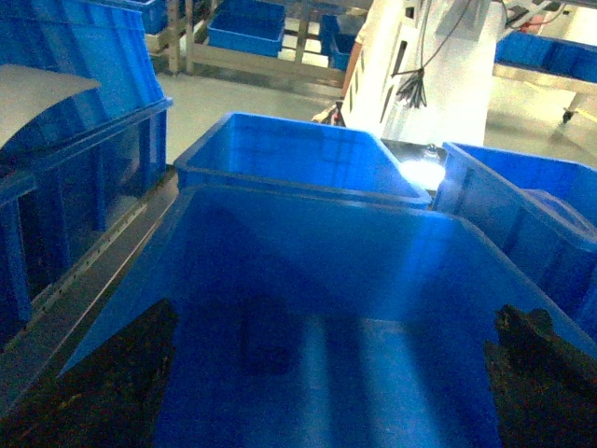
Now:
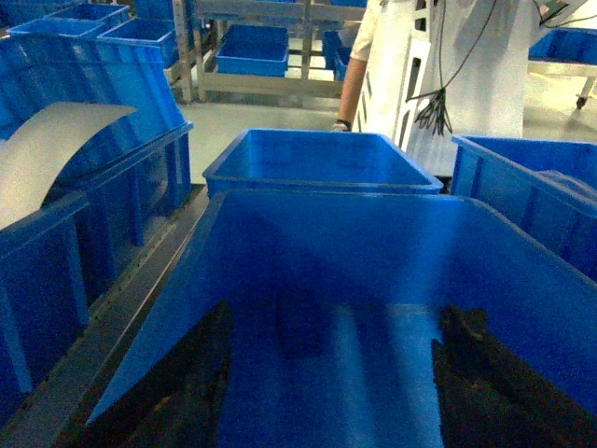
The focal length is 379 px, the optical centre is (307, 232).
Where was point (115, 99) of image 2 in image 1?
[81, 66]
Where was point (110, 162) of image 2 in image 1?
[70, 139]
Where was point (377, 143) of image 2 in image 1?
[365, 142]
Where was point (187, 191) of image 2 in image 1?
[161, 171]
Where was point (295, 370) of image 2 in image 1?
[255, 387]
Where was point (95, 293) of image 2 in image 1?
[44, 281]
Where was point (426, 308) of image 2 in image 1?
[402, 327]
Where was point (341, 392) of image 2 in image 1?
[303, 417]
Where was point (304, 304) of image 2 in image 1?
[272, 316]
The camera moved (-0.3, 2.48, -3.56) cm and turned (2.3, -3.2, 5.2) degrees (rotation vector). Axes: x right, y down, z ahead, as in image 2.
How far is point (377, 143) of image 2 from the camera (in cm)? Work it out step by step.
Match in image 1: (365, 142)
Lens distortion: small
Corrected for the turn = (365, 142) rotated by (-2.3, 3.2, -5.2) degrees = (378, 151)
Parallax in y = 151 - 143 = 8 px, too small to triangulate
Depth ≈ 86.7 cm
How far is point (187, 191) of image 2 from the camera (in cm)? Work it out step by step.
Match in image 1: (161, 171)
Lens distortion: small
Corrected for the turn = (161, 171) rotated by (-2.3, 3.2, -5.2) degrees = (181, 200)
Parallax in y = 200 - 191 = 9 px, too small to triangulate
Depth ≈ 86.3 cm
